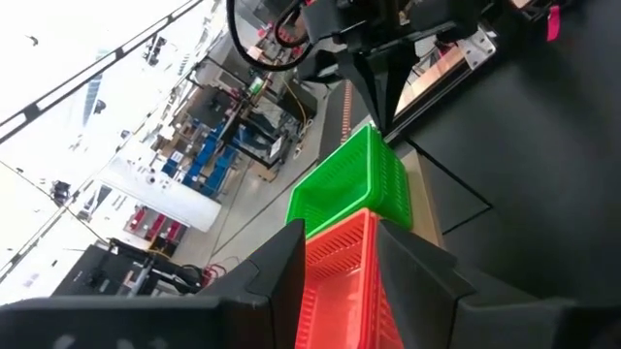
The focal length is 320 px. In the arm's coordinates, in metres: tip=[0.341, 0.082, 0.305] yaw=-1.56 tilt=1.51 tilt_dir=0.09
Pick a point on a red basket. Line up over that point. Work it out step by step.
Red basket: at (343, 294)
Going straight down, the gripper lands: below the image
Error right in the image: about -0.132 m
Error up in the image: about 0.149 m
Image right, in the arm's axes = (cos(yaw), sin(yaw)) = (cos(-1.56), sin(-1.56)) = (0.011, -1.000)
Image up, in the arm's axes = (-sin(yaw), cos(yaw)) = (1.000, 0.011)
Move = error right * image right + error up * image up = -0.132 * (0.011, -1.000) + 0.149 * (1.000, 0.011) = (0.148, 0.134) m
Goal = tip + move = (0.341, 0.082) + (0.148, 0.134) = (0.489, 0.216) m
Distance to move = sqrt(0.148^2 + 0.134^2) = 0.200 m
Lined up already (within 0.02 m)? 0.200 >= 0.02, so no
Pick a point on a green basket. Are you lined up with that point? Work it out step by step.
Green basket: at (359, 179)
Going straight down, the gripper lands: below the image
Error right in the image: about -0.056 m
Error up in the image: about 0.263 m
Image right, in the arm's axes = (cos(yaw), sin(yaw)) = (cos(-1.56), sin(-1.56)) = (0.011, -1.000)
Image up, in the arm's axes = (-sin(yaw), cos(yaw)) = (1.000, 0.011)
Move = error right * image right + error up * image up = -0.056 * (0.011, -1.000) + 0.263 * (1.000, 0.011) = (0.262, 0.059) m
Goal = tip + move = (0.341, 0.082) + (0.262, 0.059) = (0.603, 0.141) m
Distance to move = sqrt(0.262^2 + 0.059^2) = 0.269 m
Lined up (within 0.02 m)? 0.269 >= 0.02, so no
